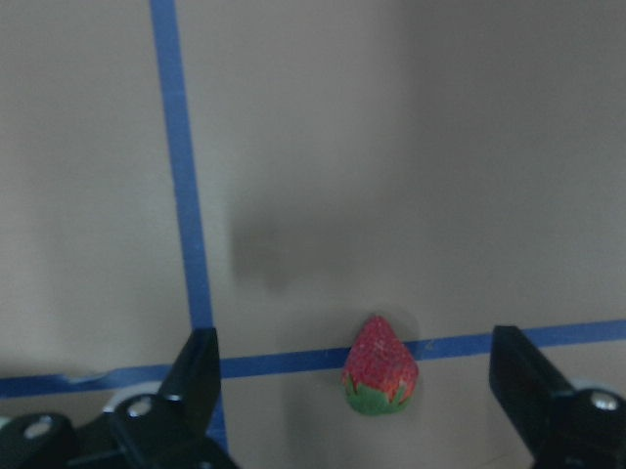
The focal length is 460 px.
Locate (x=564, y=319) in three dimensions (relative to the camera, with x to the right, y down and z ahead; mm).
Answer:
(110, 39, 207)

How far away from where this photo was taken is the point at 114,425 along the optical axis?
0.310ft

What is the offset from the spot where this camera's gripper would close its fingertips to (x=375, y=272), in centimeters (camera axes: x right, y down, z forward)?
(1.2, -2.2, 4.0)

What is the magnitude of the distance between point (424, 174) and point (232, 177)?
0.080 meters

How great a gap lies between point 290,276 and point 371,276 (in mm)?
35

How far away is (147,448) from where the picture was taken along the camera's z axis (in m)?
0.086

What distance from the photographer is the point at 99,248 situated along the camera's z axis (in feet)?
0.629

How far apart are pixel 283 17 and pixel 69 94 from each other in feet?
0.292

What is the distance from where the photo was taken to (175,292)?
0.645 ft

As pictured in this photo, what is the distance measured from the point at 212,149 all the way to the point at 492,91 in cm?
11.6

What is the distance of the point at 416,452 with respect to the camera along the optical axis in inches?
8.56

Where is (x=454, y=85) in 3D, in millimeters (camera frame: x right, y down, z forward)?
(54, -60, 185)

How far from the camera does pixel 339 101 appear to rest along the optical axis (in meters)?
0.184

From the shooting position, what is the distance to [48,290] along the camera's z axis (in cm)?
19.4

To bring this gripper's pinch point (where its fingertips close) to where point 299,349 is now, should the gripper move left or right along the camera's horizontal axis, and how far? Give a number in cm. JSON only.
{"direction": "left", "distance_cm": 2.1}

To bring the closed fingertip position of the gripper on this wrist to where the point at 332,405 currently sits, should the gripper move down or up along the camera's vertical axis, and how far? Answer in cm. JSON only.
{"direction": "down", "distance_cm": 4.1}

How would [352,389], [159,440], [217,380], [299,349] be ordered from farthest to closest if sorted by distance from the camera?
[299,349] → [352,389] → [217,380] → [159,440]

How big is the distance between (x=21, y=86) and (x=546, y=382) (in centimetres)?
20.7

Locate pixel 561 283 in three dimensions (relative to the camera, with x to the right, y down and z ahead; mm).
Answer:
(107, 23, 203)

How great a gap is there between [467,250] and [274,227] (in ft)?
0.275

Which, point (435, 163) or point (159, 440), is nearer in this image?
point (159, 440)

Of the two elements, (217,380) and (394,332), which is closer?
(217,380)

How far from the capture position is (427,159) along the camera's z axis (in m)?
0.190

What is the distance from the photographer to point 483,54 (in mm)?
183

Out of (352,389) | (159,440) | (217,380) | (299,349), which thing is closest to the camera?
(159,440)

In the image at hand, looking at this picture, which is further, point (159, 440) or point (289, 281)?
point (289, 281)

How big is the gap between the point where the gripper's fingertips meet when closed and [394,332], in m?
0.051
